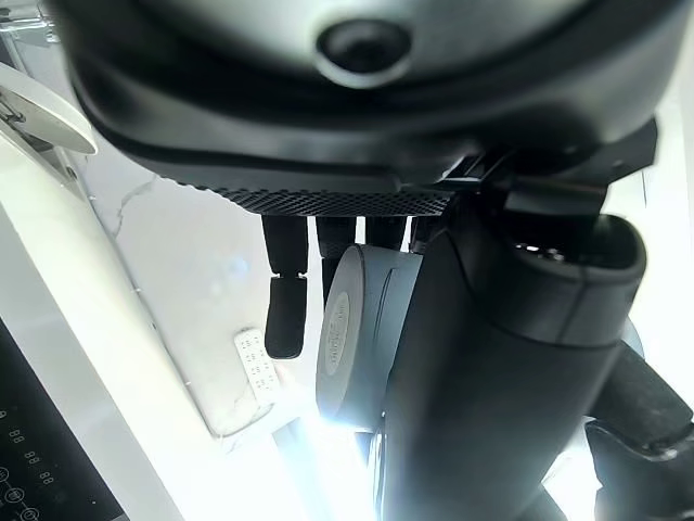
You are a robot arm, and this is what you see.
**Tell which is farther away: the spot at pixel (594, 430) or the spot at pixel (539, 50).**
spot at pixel (594, 430)

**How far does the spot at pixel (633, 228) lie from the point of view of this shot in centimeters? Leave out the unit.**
6.0

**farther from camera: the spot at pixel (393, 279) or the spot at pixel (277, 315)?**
spot at pixel (277, 315)

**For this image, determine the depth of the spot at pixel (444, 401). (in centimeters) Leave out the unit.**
7.1

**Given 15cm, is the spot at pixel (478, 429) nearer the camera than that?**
yes

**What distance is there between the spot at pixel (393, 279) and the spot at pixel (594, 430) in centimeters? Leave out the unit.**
6.2

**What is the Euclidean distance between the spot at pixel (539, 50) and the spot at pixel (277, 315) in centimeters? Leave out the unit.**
13.2

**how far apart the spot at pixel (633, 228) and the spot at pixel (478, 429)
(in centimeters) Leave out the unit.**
4.9

